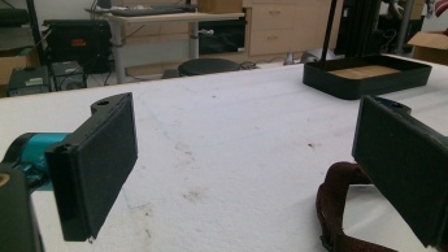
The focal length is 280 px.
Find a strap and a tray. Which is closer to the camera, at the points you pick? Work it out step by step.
Strap: pixel (346, 174), depth ≈ 17.3 cm
Tray: pixel (338, 79), depth ≈ 38.3 cm
Depths: 17.3 < 38.3
Answer: strap
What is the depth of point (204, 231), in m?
0.170
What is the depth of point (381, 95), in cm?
40.0
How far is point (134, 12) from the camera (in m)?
1.472
